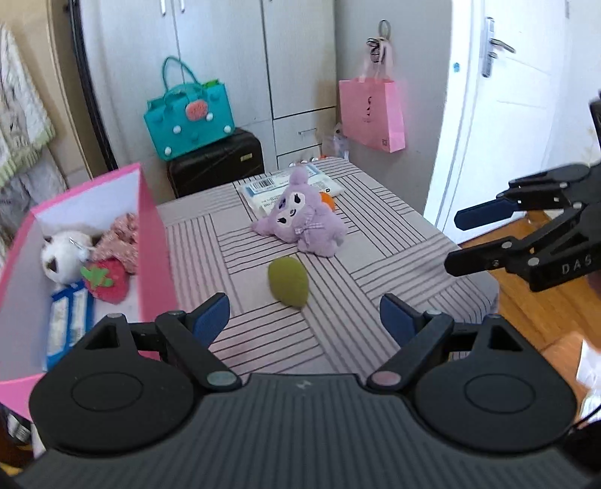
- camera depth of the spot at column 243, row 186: 0.433 meters.
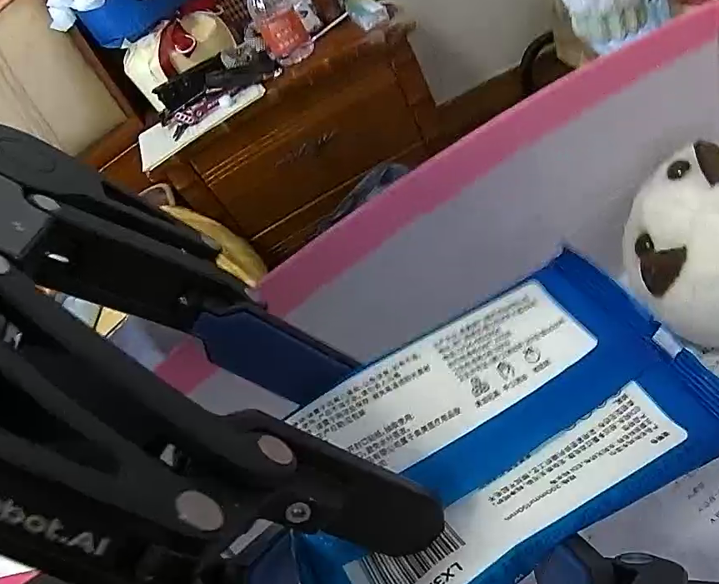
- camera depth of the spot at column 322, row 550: 0.135 meters.
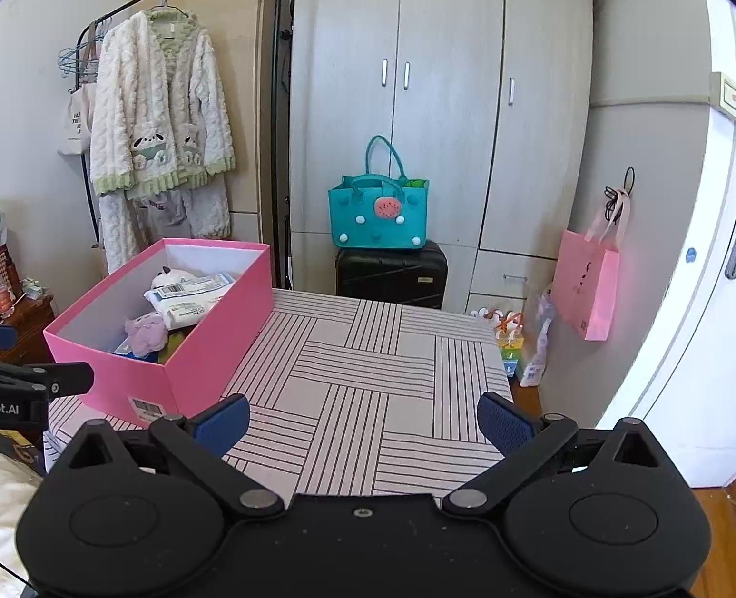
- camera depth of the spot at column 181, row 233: 1.458 meters.
